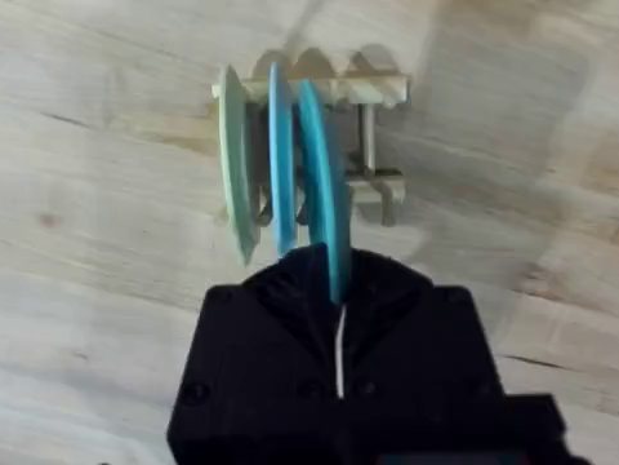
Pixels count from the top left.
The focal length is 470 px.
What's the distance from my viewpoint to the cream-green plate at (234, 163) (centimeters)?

22.5 cm or so.

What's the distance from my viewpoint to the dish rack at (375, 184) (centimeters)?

32.2 cm or so.

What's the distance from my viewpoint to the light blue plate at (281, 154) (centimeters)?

22.5 cm or so.

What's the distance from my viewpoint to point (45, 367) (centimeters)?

44.1 cm or so.

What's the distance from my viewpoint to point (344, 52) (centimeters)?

30.5 cm or so.

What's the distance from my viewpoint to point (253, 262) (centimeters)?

37.5 cm or so.

